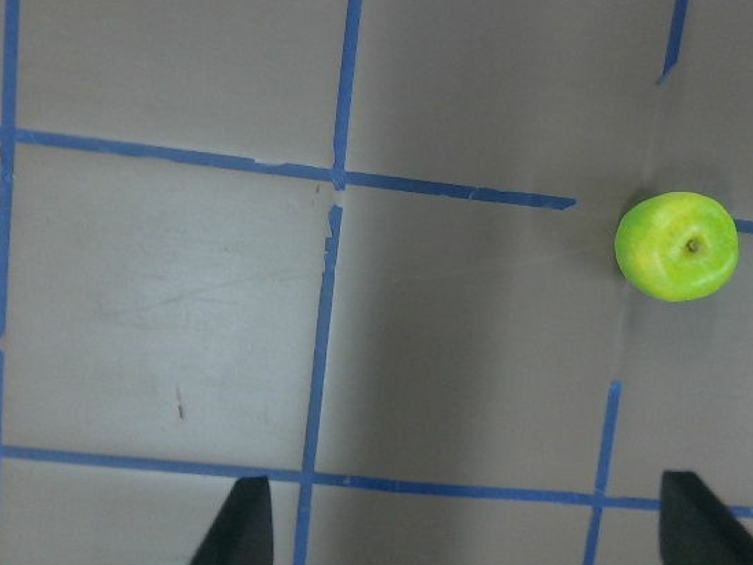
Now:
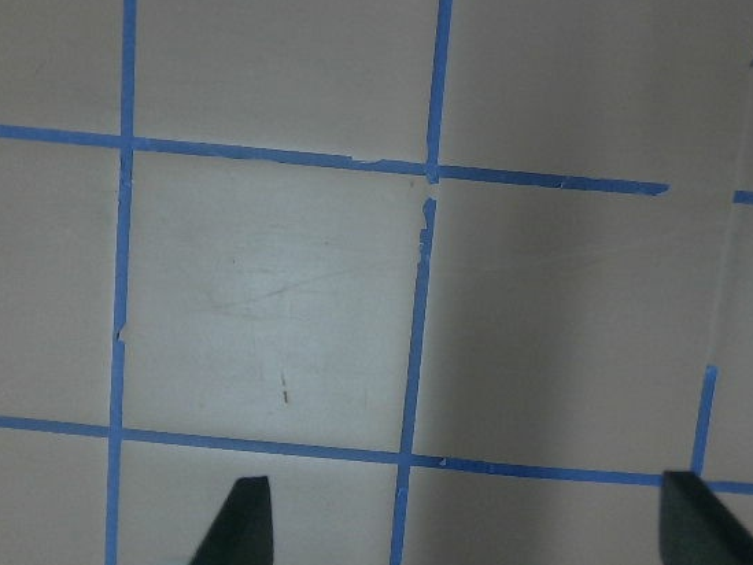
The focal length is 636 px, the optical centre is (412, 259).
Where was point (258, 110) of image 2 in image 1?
[154, 107]
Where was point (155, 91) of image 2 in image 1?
[42, 82]
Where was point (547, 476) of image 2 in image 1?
[454, 493]
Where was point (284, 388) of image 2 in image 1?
[179, 403]
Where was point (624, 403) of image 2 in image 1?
[531, 418]
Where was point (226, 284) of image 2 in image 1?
[117, 291]
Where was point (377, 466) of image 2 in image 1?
[279, 485]
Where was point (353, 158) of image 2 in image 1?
[255, 160]
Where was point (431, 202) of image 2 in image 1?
[337, 209]
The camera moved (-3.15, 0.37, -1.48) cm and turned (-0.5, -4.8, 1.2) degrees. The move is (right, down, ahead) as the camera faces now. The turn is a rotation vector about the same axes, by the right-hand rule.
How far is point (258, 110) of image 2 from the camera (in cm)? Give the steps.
Match in image 1: (154, 107)
Lens distortion: small
Corrected for the turn = (154, 107) rotated by (0.5, 4.8, -1.2) degrees = (211, 110)
Shift in x = 211 - 258 = -47 px
Pixels from centre = 211 - 412 = -201 px
Depth = (focal length * move right - pixels from centre * move ahead) / shift = (636 * (-3.15) - (-201) * (-1.48)) / (-47) = (-2003.4 - 297.48) / (-47) = -2300.88 / (-47) = 49.0 cm
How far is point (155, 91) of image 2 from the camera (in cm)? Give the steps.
Match in image 1: (42, 82)
Lens distortion: small
Corrected for the turn = (42, 82) rotated by (0.5, 4.8, -1.2) degrees = (106, 91)
Shift in x = 106 - 155 = -49 px
Pixels from centre = 106 - 412 = -306 px
Depth = (focal length * move right - pixels from centre * move ahead) / shift = (636 * (-3.15) - (-306) * (-1.48)) / (-49) = (-2003.4 - 452.88) / (-49) = -2456.28 / (-49) = 50.1 cm
